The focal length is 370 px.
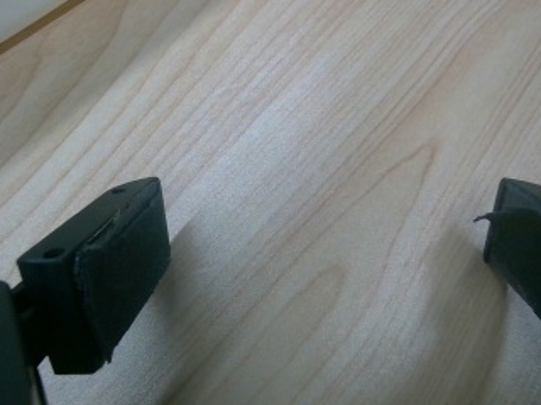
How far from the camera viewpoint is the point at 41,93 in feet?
0.417

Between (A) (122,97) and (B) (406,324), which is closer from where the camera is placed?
(B) (406,324)

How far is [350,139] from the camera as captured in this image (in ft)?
0.368

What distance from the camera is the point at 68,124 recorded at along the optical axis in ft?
0.398

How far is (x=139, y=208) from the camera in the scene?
0.260ft

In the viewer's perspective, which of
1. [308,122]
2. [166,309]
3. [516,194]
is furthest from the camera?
[308,122]

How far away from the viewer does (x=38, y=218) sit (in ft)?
0.356

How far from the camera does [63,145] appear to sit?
11.8 centimetres

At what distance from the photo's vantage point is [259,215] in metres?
0.104

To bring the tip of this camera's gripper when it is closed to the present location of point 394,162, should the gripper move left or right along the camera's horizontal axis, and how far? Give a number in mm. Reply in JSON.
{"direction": "right", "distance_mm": 19}

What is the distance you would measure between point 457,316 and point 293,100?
3.14 inches

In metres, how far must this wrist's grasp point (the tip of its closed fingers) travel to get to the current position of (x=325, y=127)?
0.026

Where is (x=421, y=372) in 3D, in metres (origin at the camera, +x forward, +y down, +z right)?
(0.085, 0.041, 0.036)

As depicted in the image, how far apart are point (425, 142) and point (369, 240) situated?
0.037 m

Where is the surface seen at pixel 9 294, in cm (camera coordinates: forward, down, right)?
(6.1, 1.5, -4.1)

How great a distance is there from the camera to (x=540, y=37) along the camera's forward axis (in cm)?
12.4

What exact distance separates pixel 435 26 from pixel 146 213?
120 mm

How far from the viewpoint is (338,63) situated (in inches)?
4.91

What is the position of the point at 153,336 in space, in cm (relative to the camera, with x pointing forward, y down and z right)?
(9.3, 3.3, -2.9)

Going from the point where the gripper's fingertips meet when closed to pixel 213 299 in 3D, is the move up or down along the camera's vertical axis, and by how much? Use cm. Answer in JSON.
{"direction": "down", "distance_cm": 2.3}

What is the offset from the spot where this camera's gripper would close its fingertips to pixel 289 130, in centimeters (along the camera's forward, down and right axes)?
(0.4, -2.5, -1.3)

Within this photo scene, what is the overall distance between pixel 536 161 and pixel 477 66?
0.039m

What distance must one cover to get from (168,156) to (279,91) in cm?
4.1

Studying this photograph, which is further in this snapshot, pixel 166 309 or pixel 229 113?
pixel 229 113

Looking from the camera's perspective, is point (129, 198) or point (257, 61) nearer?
point (129, 198)

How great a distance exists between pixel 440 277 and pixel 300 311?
0.038 m

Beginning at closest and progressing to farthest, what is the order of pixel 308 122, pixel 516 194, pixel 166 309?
1. pixel 516 194
2. pixel 166 309
3. pixel 308 122
